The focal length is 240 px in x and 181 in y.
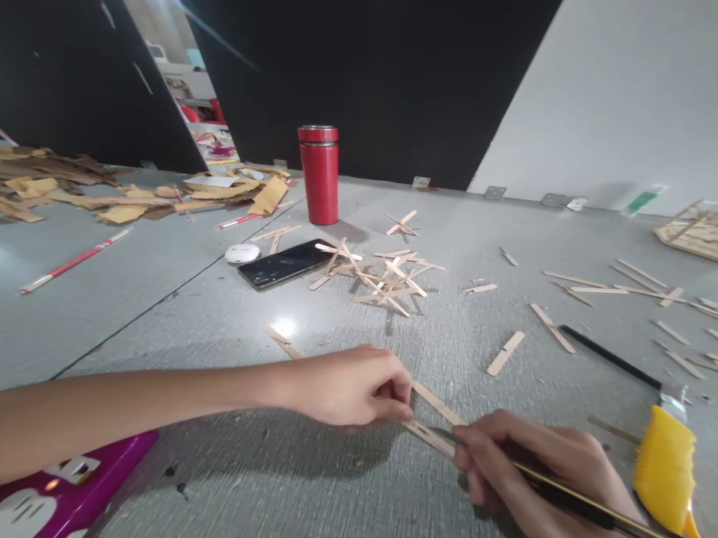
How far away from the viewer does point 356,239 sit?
48.9cm

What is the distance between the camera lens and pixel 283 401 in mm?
163

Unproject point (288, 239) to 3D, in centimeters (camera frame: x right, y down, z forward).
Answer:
(-13.9, -7.8, 47.3)

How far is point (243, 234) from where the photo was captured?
1.569ft

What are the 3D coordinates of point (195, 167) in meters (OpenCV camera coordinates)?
(-0.488, -0.401, 0.709)

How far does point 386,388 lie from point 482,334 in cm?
15.8

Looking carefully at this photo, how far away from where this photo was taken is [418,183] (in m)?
0.753

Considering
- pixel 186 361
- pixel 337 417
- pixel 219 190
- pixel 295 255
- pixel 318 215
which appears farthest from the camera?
pixel 219 190

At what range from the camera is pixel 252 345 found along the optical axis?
28.4 centimetres

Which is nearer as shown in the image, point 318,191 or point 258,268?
point 258,268

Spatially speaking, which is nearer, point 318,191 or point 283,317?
point 283,317

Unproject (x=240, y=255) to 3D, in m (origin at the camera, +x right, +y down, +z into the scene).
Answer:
(-0.197, -0.030, 0.398)

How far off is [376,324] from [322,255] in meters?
0.187

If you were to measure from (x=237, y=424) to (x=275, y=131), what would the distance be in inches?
36.19

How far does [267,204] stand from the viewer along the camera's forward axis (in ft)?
1.831

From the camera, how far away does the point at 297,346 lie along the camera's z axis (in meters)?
0.286

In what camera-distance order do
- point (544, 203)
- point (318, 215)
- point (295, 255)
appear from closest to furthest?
point (295, 255), point (318, 215), point (544, 203)

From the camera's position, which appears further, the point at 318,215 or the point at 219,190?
the point at 219,190

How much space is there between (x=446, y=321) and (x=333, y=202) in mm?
365

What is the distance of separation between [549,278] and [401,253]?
25.4cm

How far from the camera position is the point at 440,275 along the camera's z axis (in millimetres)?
408

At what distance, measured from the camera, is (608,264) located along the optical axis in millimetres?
469

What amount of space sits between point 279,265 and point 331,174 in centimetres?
24.4
